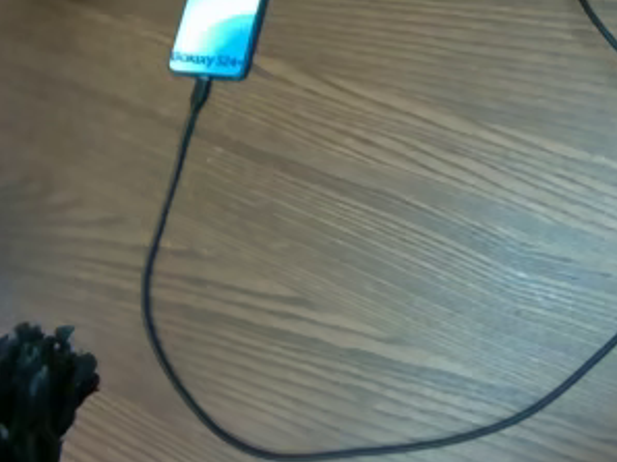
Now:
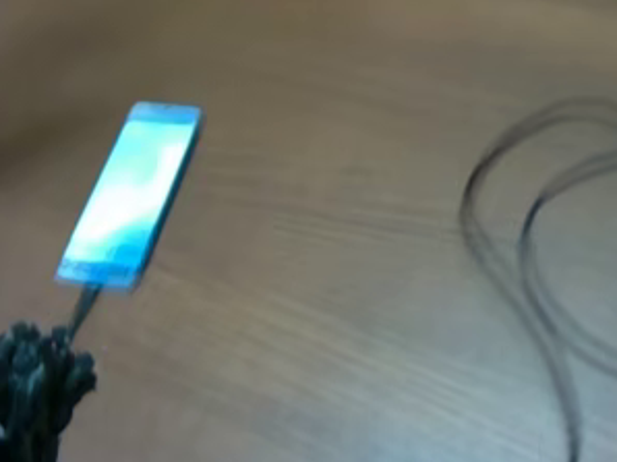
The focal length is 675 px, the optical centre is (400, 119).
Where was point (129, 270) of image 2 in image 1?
[236, 61]
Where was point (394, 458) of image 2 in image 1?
[509, 223]
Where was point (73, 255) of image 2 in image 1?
[181, 50]
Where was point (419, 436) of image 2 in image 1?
[534, 202]
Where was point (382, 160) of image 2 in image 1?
out of view
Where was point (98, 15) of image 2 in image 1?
out of view
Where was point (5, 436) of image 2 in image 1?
on the gripper
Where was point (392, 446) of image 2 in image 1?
[507, 212]
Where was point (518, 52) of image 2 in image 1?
out of view
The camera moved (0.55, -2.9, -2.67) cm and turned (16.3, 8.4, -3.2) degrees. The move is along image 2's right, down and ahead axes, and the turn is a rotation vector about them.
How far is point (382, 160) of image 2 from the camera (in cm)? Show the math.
Match in image 1: out of view, so can't triangulate
Depth ≈ 59.0 cm
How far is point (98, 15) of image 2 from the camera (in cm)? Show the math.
Match in image 1: out of view, so can't triangulate
Depth ≈ 73.9 cm
